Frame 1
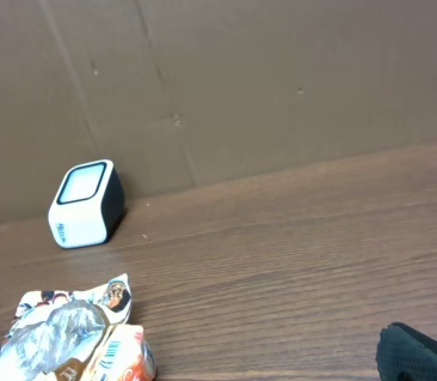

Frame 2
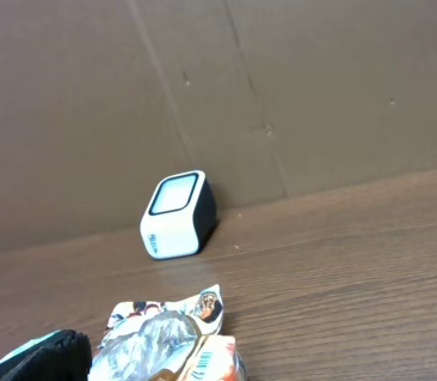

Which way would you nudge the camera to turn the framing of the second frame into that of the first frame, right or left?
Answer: right
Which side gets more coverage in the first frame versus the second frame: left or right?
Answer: right
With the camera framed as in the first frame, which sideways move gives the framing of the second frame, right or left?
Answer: left
